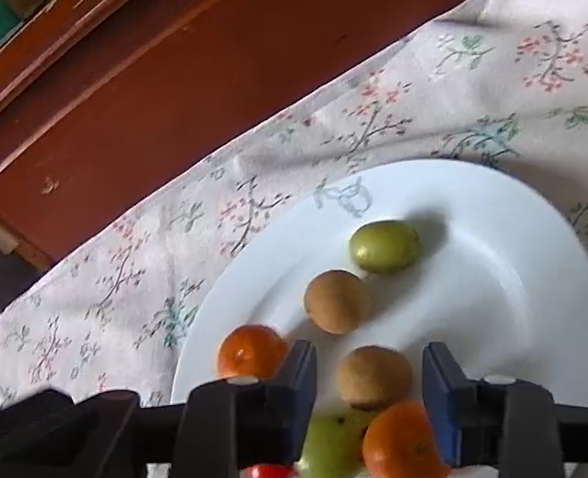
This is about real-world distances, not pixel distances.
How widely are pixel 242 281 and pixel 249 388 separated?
0.656 feet

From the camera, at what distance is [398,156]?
0.957 feet

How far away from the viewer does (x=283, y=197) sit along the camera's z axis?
0.327 m

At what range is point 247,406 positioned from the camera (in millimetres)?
100

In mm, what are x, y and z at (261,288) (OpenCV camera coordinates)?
(-17, 25, 295)

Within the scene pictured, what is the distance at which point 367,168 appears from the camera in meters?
0.299

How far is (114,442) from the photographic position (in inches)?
3.04

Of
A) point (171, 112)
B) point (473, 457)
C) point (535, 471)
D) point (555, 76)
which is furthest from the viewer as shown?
point (171, 112)

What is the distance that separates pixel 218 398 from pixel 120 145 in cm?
31.4

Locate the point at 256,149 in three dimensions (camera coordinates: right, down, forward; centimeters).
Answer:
(-2.5, -5.8, 37.1)

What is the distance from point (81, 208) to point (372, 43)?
23.9 centimetres

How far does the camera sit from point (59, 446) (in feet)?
0.259

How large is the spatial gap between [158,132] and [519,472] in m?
0.342

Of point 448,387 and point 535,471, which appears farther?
point 448,387

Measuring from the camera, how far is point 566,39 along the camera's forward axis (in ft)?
0.911

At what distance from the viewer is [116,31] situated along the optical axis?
1.026 ft

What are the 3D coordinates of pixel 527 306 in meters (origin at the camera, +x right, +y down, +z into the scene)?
(0.088, 0.026, 0.206)

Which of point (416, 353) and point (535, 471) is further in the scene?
point (416, 353)

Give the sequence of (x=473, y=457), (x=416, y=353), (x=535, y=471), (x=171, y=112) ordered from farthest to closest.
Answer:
(x=171, y=112), (x=416, y=353), (x=473, y=457), (x=535, y=471)

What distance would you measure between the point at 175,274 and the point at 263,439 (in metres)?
0.272

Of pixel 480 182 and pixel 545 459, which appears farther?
pixel 480 182

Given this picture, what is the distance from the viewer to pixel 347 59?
13.73 inches

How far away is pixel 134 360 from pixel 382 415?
0.191 metres
